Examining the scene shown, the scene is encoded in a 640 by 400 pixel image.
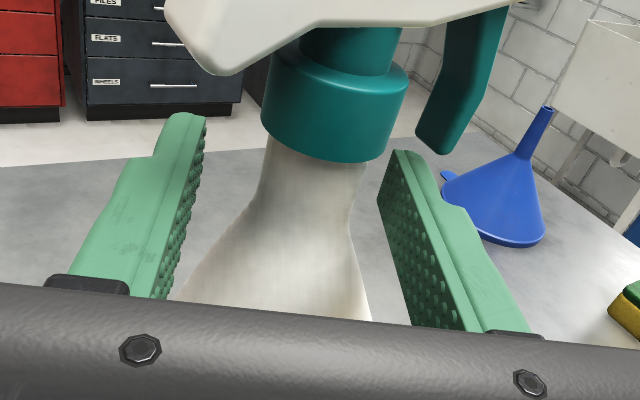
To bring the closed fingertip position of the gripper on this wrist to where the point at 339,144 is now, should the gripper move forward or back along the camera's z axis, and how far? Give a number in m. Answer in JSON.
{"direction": "back", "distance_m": 0.043}

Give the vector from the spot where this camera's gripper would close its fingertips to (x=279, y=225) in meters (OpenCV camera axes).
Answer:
(-0.003, 0.019, -0.024)

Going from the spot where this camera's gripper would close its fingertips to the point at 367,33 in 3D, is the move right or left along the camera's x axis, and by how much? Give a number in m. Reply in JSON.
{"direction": "right", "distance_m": 0.017}

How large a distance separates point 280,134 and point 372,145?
0.021 meters

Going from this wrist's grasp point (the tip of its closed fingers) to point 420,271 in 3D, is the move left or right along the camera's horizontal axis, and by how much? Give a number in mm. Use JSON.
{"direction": "right", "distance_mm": 31}

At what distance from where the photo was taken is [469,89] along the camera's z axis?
5.25 inches

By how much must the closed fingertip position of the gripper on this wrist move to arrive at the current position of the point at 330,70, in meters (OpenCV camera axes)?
(0.009, -0.016, -0.047)

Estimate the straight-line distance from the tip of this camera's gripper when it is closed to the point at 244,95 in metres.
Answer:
2.530

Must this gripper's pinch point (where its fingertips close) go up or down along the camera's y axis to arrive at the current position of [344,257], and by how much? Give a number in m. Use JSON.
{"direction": "down", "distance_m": 0.029}

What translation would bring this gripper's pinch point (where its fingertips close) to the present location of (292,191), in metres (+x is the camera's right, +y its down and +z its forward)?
(0.000, 0.010, -0.031)

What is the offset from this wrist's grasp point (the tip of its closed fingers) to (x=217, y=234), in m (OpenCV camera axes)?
(-0.075, 0.040, 0.242)

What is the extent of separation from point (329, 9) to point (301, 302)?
0.078 m

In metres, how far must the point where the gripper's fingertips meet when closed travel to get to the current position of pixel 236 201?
0.291

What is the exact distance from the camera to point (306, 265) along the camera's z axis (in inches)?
5.17

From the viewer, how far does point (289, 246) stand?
0.424 ft

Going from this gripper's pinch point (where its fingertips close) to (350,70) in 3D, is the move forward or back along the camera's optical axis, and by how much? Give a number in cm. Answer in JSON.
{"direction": "back", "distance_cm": 4.7}

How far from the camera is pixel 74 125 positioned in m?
1.985

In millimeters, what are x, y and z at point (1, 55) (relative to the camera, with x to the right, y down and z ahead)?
(-1097, -497, 1681)

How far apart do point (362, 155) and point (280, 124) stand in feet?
0.066

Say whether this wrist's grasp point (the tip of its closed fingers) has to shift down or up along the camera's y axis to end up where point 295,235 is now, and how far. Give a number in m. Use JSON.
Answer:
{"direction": "down", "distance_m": 0.022}
